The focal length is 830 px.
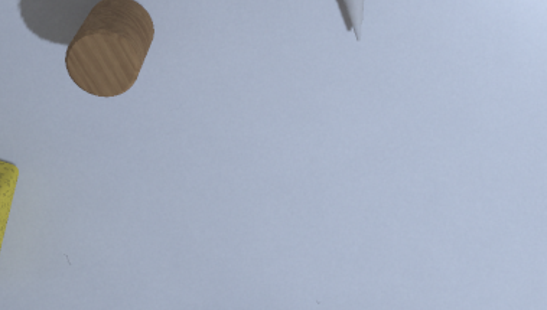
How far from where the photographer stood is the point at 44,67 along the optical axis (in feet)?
1.168

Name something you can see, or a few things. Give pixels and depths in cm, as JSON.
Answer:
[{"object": "cylinder", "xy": [110, 46], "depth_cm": 30.8}]

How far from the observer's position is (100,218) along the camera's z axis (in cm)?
39.5

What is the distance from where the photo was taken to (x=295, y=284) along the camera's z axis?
41.2cm

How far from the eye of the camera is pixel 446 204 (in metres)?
0.386

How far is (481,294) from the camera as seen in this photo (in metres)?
0.412

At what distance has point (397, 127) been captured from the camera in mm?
366

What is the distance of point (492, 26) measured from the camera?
34.1 centimetres

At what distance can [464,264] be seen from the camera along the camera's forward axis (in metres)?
0.403
